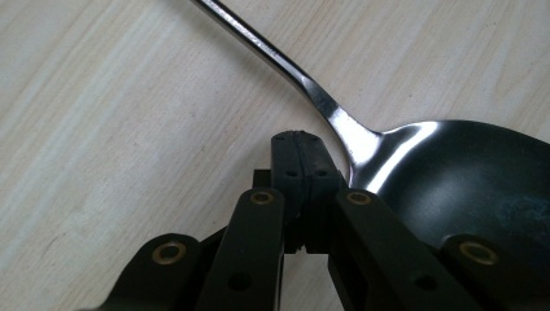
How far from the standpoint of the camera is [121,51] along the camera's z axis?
0.385ft

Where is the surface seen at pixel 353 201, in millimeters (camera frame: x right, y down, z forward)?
(20, 12, 72)

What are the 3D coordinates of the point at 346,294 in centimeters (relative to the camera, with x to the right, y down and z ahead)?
(1.8, 3.5, 7.0)

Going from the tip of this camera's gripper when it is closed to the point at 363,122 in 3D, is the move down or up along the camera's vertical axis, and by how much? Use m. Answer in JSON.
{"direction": "up", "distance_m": 0.020}

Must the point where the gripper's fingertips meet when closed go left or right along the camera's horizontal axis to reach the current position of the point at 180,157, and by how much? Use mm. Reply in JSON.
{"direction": "left", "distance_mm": 49}

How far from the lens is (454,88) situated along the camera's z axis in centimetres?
11.8

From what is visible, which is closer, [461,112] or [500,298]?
[500,298]

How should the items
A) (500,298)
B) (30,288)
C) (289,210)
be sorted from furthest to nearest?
(30,288), (289,210), (500,298)

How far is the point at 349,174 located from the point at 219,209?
53 mm

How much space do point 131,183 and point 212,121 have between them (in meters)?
0.042

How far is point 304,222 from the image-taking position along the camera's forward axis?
0.080 metres

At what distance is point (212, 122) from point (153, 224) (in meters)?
0.048

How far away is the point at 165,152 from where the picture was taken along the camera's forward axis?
11.6 centimetres

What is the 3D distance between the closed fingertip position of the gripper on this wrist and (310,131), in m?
0.018

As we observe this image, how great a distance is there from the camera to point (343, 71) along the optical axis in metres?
0.117

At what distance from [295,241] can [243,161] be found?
44 mm

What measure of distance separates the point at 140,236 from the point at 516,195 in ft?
0.471

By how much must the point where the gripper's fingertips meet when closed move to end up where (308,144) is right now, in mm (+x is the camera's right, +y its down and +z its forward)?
(1, -10, -19)

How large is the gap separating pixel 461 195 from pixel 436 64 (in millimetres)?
56

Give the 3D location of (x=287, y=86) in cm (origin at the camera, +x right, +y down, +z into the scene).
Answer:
(0.6, -2.9, 11.8)

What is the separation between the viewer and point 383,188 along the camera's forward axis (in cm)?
10.1

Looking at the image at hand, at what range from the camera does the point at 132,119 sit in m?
0.117

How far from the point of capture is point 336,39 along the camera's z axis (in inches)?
4.68

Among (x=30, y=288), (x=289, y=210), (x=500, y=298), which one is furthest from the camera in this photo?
(x=30, y=288)

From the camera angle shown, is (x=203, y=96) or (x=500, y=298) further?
(x=203, y=96)

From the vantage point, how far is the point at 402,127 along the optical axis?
115mm

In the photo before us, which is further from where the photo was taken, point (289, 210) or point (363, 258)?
point (289, 210)
